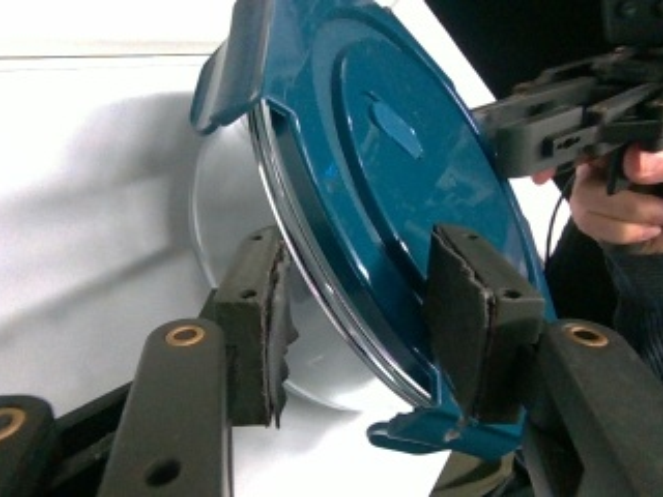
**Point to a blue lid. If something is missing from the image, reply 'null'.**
[396, 174]

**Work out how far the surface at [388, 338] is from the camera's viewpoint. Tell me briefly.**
Seen from the camera, the surface at [388, 338] lies at a depth of 9.4 cm.

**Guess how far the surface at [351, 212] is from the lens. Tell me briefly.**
In this image, the depth of the surface at [351, 212] is roughly 9.9 cm.

